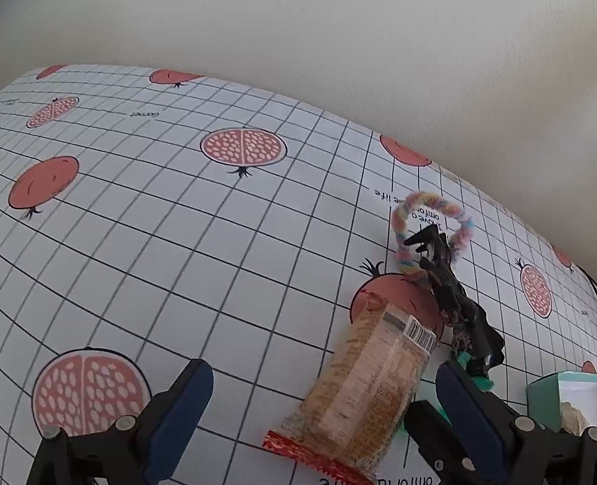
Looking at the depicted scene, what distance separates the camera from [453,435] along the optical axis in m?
0.086

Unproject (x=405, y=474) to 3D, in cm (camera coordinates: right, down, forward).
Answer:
(5.3, 11.7, 10.6)

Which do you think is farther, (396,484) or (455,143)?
(455,143)

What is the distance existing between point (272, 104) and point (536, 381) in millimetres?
352

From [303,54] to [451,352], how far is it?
0.339 m

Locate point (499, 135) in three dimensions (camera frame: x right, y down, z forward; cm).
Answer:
(24.8, -14.6, 28.7)

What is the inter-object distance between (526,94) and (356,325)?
34.2 centimetres

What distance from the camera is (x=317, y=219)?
0.646 feet

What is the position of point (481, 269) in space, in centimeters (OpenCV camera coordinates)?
(15.9, 1.9, 21.6)

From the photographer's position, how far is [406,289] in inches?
7.10

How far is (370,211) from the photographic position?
21.7 cm

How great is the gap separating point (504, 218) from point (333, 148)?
219 millimetres

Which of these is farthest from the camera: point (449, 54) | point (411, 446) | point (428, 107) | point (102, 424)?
point (428, 107)

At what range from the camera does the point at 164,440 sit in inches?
2.37

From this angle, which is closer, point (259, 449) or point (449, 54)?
point (259, 449)

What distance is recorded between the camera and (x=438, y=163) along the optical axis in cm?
34.2

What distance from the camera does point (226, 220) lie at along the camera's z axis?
0.582 feet

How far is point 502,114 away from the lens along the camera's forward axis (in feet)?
0.876

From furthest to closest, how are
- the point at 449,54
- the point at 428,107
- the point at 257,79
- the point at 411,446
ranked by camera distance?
1. the point at 257,79
2. the point at 428,107
3. the point at 449,54
4. the point at 411,446

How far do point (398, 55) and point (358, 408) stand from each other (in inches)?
13.35

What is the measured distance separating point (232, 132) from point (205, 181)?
0.068 m

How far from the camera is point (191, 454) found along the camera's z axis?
0.095 metres
